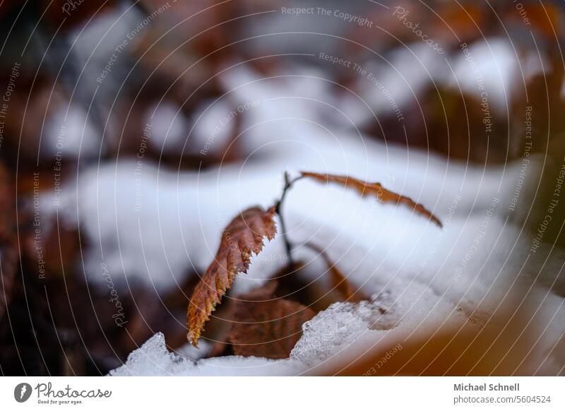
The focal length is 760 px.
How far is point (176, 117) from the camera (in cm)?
27.7
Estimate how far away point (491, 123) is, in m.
0.283
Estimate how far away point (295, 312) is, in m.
0.282
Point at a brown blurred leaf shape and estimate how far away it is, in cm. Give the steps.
Pixel: (373, 191)
Edges: (300, 171), (440, 221)
Apparent span = sqrt((440 - 300)^2 + (221 - 171)^2) = 149 px
Physical span ≈ 5.5 cm
Depth = focal length * physical span / apparent span = 760 * 5.5 / 149 = 28.1 cm
